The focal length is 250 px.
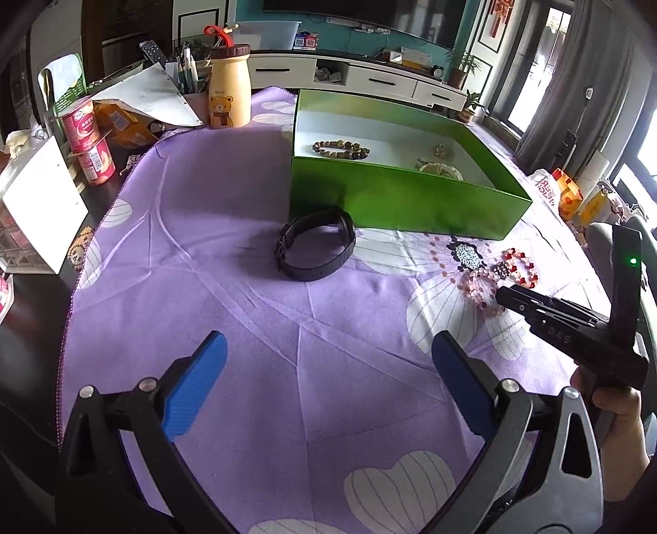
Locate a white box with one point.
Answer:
(39, 205)

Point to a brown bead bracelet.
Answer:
(341, 149)

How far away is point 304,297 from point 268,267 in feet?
0.128

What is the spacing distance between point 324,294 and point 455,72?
2.640 meters

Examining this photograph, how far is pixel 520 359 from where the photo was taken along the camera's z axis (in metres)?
0.181

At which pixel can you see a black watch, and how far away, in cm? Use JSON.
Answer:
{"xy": [315, 248], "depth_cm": 22.1}

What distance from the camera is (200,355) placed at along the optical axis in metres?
0.083

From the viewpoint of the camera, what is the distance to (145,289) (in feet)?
0.552

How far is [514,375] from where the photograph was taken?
17.0 cm

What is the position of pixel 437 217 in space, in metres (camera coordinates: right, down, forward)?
(0.111, -0.044, 0.238)

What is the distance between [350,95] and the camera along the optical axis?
30.5 centimetres

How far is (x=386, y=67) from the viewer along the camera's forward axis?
4.820 feet

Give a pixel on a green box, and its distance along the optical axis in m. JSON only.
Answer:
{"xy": [404, 205], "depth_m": 0.223}

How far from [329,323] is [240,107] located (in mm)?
347

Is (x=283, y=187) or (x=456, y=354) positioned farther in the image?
(x=283, y=187)

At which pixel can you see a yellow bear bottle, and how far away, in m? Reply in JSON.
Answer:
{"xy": [228, 88], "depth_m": 0.290}

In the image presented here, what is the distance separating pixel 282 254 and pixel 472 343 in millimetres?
181

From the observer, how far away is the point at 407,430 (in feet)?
0.458

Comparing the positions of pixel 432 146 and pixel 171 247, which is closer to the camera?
pixel 171 247

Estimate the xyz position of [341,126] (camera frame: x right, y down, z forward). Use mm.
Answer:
(19, -204, 347)

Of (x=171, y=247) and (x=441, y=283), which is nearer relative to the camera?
(x=171, y=247)

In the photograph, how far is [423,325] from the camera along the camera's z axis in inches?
7.57
